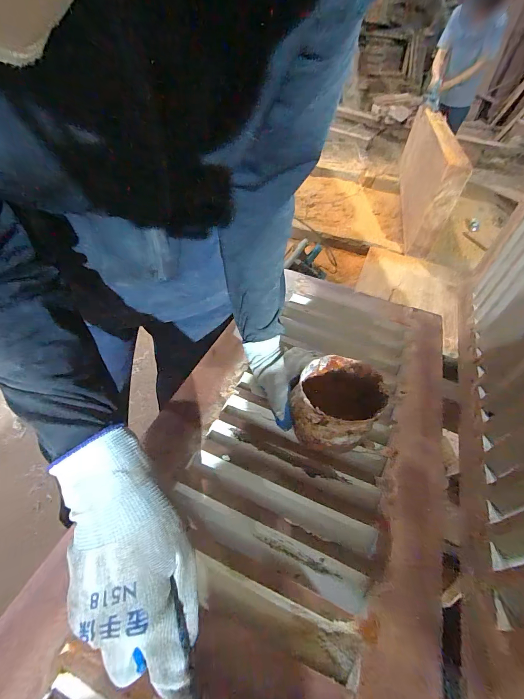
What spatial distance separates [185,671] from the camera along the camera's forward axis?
0.19 m

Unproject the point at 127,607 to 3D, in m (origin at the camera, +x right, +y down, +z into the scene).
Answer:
(-0.077, 0.148, 0.178)

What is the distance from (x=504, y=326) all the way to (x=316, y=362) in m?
0.28

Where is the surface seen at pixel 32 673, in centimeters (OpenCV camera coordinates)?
(-16.7, 23.6, 22.5)

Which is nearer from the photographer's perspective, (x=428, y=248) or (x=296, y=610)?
(x=296, y=610)

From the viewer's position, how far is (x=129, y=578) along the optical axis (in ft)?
0.60

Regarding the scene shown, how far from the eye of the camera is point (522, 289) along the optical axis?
40.6 centimetres

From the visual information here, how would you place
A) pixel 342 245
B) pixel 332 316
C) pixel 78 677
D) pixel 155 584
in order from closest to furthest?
pixel 155 584 → pixel 78 677 → pixel 332 316 → pixel 342 245

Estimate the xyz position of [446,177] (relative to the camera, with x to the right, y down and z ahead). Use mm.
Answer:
(977, -910, 1643)

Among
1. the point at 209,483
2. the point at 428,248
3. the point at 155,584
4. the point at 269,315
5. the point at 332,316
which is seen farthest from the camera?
the point at 428,248

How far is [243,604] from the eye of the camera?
0.27m

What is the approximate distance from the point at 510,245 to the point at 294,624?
1.944 feet

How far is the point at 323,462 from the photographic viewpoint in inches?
14.14

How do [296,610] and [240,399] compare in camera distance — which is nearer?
[296,610]

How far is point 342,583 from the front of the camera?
0.28 meters

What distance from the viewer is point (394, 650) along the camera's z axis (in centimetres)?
24.0

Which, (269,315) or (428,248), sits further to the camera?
(428,248)

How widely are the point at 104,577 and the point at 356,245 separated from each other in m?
2.19

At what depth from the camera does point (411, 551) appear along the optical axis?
29.3cm

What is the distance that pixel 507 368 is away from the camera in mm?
366

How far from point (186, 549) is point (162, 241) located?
1.012 feet

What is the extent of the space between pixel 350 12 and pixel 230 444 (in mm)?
391

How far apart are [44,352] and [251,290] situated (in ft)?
0.71
